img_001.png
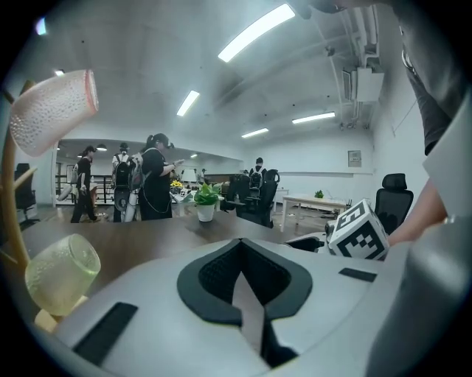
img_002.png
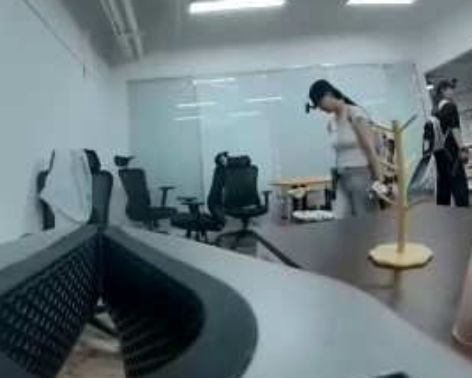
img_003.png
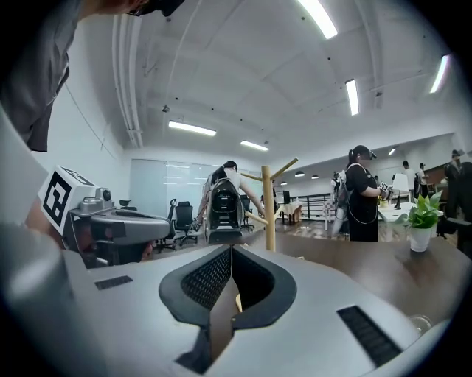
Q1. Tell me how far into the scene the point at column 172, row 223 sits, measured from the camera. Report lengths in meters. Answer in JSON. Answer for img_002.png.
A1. {"answer_m": 3.07}

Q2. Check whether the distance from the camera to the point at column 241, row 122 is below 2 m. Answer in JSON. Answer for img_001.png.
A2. {"answer": false}

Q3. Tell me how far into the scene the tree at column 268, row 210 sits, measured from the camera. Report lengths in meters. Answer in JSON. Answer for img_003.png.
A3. {"answer_m": 0.22}

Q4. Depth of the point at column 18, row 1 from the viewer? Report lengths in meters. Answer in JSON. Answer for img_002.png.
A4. {"answer_m": 1.00}

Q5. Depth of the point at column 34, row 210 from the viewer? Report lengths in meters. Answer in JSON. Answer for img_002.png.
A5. {"answer_m": 1.50}

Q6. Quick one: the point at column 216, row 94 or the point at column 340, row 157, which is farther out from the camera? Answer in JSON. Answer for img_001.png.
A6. {"answer": "point at column 340, row 157"}

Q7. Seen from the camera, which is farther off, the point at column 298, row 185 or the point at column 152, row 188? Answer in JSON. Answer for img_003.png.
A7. {"answer": "point at column 298, row 185"}

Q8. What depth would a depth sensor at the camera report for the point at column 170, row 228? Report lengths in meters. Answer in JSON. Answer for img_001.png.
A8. {"answer_m": 0.46}

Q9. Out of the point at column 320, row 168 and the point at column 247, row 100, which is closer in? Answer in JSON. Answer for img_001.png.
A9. {"answer": "point at column 247, row 100"}

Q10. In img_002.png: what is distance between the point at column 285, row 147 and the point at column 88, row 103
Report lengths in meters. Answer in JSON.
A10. {"answer_m": 2.97}

